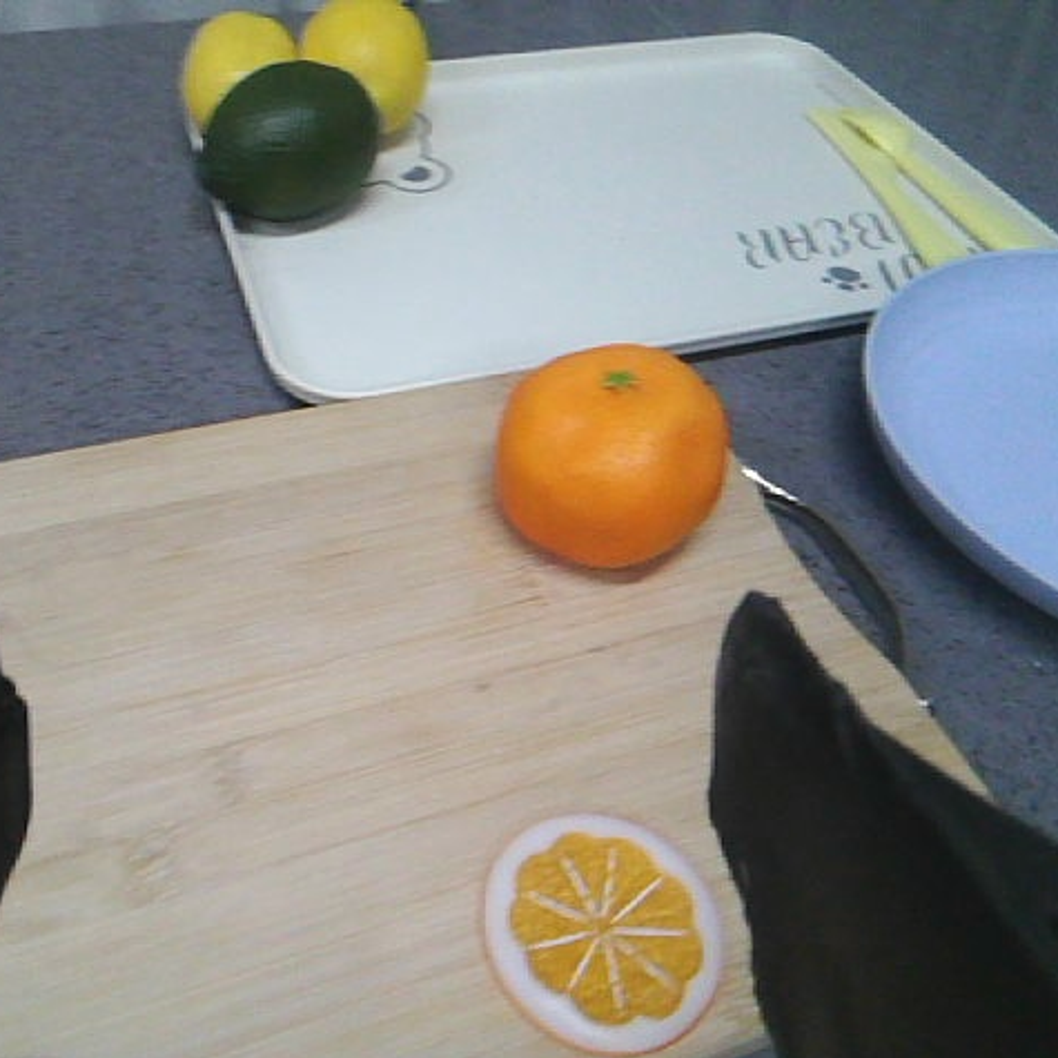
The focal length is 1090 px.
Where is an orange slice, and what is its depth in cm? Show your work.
Pixel: (602, 923)
Opposite edges: (486, 934), (720, 934)
Apparent span = 720 − 486 = 234 px
Physical span ≈ 5.8 cm
Distance = focal length × physical span ÷ apparent span = 1090 × 5.8 ÷ 234 = 27.0 cm
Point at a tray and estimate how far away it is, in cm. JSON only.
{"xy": [571, 199], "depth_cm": 54.1}
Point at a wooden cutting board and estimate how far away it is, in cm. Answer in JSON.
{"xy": [310, 684], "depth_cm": 31.7}
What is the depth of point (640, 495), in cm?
32.3
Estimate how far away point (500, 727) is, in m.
0.311
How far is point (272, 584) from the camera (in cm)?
34.2
